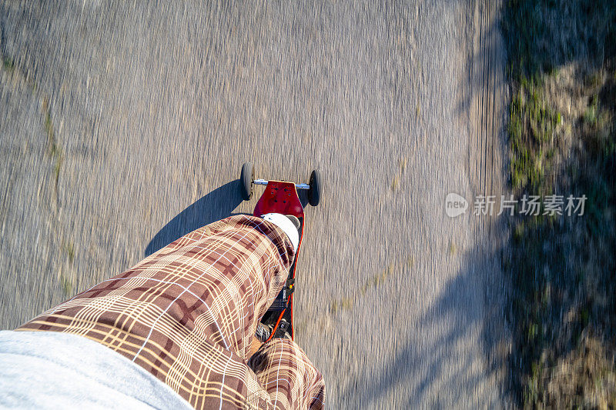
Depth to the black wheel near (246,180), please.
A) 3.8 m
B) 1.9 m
B) 1.9 m

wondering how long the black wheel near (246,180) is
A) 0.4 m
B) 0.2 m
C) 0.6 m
B) 0.2 m

